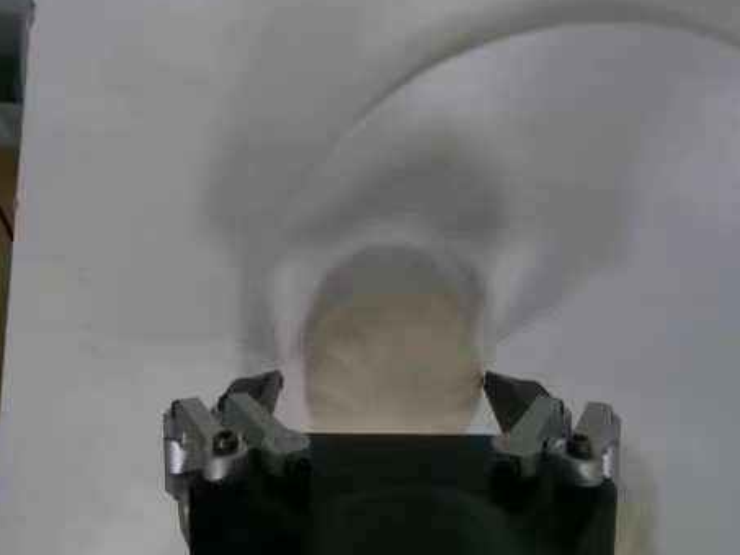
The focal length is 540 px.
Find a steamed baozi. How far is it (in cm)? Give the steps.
Position in the image: (391, 345)
Edges: (301, 339), (477, 339)
Size in pixels = 477 − 301 = 176 px
Actual size ≈ 8.3 cm
Distance from the camera = focal length × actual size ÷ size in pixels = 540 × 8.3 ÷ 176 = 25.5 cm
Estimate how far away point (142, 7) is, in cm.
25.0
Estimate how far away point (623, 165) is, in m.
0.245
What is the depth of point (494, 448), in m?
0.154
